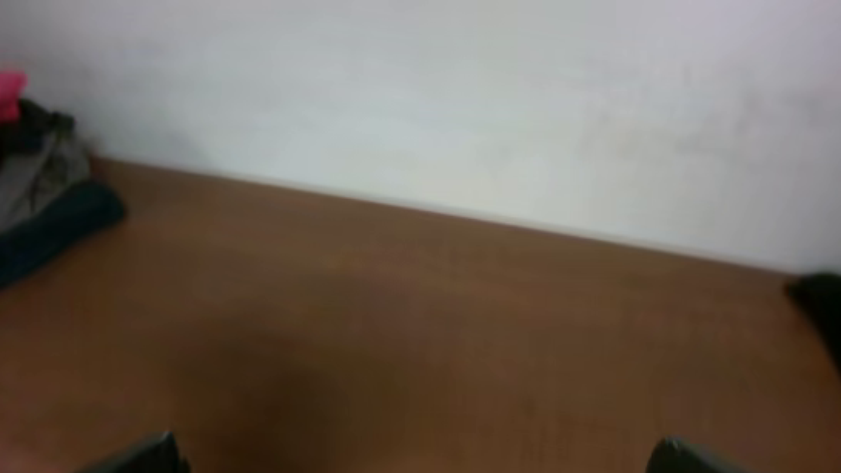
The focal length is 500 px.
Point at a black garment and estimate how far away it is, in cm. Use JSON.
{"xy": [85, 210], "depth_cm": 59.6}
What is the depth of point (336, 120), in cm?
61.3
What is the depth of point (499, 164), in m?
0.59
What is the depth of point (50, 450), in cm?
39.5
